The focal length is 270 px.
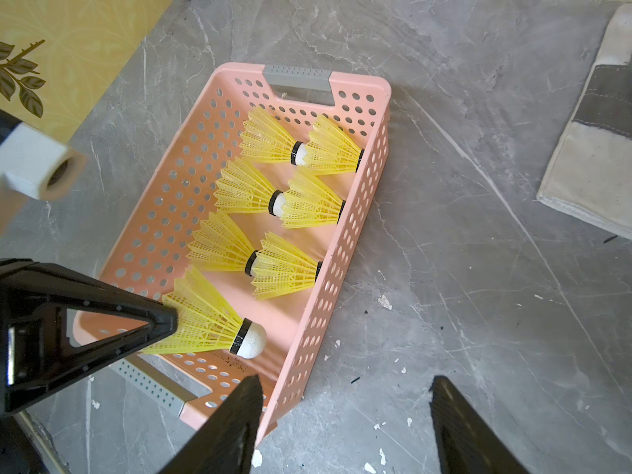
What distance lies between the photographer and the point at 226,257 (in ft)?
0.95

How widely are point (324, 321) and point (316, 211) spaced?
10.1cm

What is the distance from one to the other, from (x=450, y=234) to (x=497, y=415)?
0.488ft

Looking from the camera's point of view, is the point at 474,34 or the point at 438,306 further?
the point at 474,34

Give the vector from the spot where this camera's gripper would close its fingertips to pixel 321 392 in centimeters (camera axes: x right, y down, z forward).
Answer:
(-0.3, 8.5, 15.7)

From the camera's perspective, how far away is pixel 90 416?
0.33 metres

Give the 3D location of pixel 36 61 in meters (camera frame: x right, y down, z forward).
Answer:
(-0.458, -0.269, 0.487)

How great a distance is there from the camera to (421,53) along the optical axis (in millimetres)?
340

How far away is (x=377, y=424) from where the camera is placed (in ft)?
0.75

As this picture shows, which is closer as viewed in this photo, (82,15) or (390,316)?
(390,316)

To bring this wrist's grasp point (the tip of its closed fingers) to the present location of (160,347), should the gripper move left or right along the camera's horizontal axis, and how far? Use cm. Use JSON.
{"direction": "left", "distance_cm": 10.8}

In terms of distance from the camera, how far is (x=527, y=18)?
0.31 metres

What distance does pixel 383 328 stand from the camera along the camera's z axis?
25.1 cm

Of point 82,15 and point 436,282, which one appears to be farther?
point 82,15

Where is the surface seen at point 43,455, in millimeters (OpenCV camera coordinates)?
(-304, 228, 327)

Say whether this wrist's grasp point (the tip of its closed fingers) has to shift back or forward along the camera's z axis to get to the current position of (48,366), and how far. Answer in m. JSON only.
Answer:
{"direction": "forward", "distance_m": 0.045}

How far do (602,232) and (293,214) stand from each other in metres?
0.28

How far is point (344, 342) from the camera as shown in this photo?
0.26m

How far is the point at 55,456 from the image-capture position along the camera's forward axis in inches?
12.68

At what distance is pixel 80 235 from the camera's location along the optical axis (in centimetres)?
43.5

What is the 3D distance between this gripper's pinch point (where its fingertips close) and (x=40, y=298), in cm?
14.7

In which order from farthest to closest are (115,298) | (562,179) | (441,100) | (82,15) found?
(82,15) > (441,100) > (562,179) > (115,298)

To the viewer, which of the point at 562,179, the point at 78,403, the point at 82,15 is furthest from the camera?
the point at 82,15

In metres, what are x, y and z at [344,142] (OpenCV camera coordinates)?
(0.033, -0.095, 0.288)

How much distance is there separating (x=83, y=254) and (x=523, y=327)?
0.56 m

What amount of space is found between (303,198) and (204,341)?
0.486ft

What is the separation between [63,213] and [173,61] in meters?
0.30
